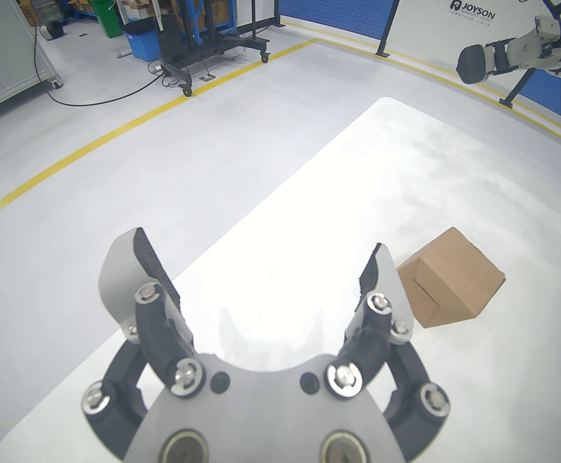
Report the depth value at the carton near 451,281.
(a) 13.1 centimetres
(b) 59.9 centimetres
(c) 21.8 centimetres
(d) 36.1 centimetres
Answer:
(c)
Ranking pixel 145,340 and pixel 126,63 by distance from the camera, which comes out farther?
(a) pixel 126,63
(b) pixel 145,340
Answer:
(a)
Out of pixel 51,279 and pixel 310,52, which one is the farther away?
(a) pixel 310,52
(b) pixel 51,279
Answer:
(a)
